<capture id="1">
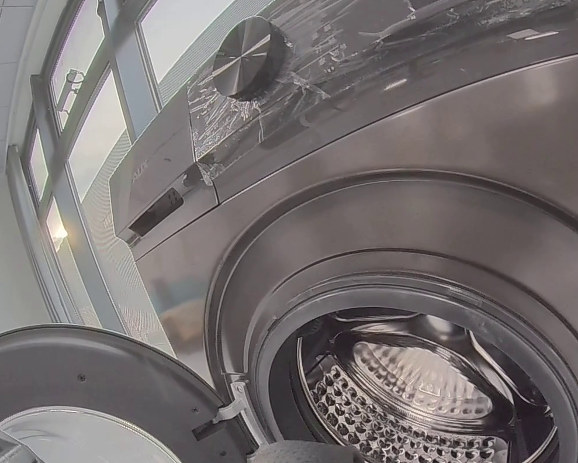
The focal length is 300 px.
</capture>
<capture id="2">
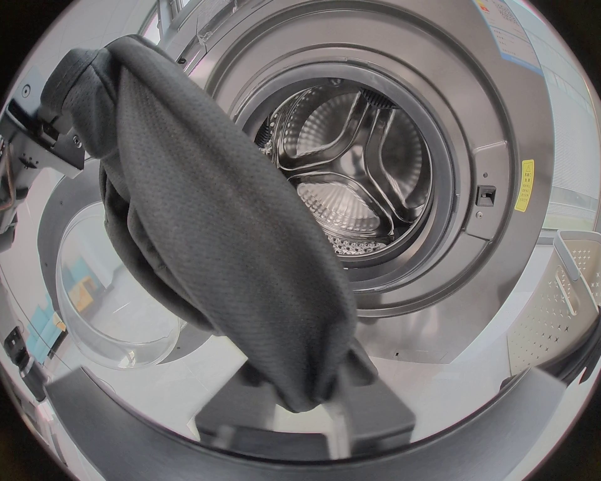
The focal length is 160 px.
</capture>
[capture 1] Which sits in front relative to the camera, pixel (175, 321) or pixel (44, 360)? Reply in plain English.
Pixel (44, 360) is closest.
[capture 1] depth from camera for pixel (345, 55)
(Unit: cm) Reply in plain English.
Maybe 17 centimeters.
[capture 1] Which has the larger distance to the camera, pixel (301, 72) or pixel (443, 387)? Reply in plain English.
Pixel (443, 387) is more distant.
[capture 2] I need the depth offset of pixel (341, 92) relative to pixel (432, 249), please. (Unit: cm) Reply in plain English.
Estimated 16 centimeters.
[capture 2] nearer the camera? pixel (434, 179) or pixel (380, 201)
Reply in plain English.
Pixel (434, 179) is the nearer one.
